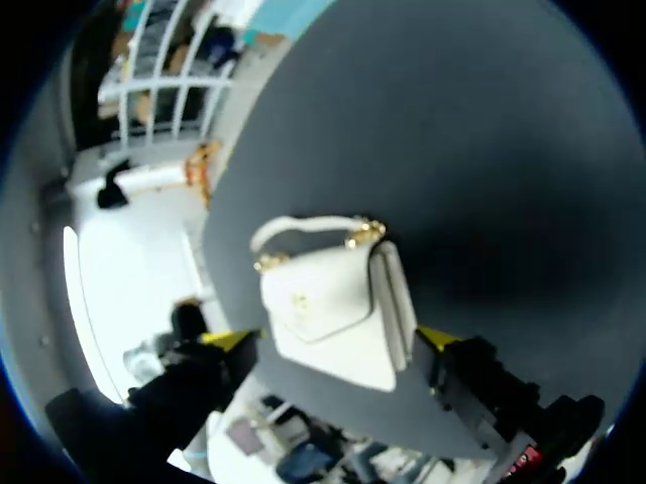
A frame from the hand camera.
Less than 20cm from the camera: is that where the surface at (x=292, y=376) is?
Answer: No.
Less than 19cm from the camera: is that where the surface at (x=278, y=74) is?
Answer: No.
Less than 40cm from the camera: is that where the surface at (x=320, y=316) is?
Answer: Yes.
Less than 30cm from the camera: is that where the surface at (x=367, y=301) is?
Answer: Yes.
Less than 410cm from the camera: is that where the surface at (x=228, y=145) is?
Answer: Yes.
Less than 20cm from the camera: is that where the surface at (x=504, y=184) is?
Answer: Yes.
